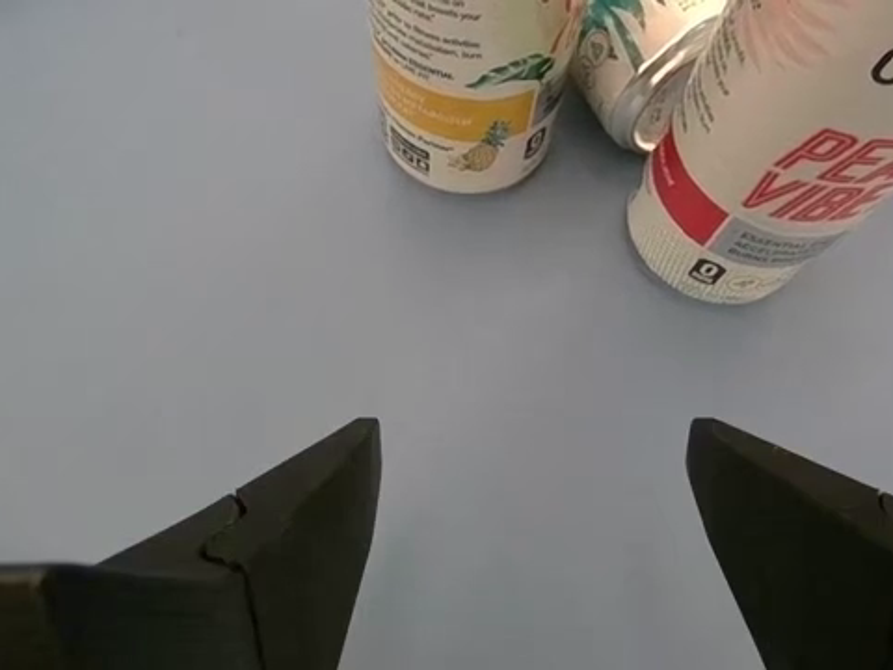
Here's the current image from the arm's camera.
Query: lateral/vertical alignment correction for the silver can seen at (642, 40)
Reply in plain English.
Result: I'd say 35 mm right and 77 mm up.
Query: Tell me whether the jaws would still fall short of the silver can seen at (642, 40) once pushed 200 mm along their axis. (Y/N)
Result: N
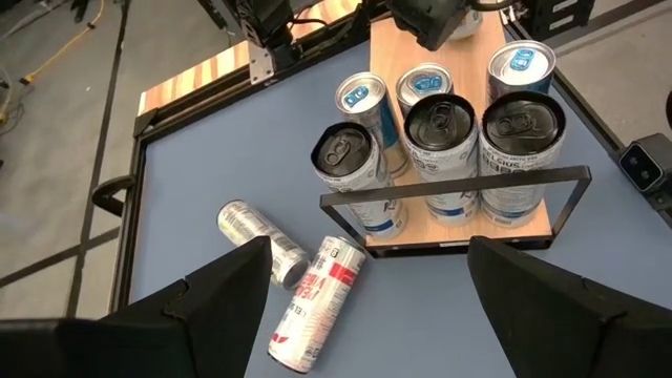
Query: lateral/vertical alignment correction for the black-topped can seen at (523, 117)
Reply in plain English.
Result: I'd say 122 mm right and 22 mm up.
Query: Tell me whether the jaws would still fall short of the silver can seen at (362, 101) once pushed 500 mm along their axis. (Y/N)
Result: N
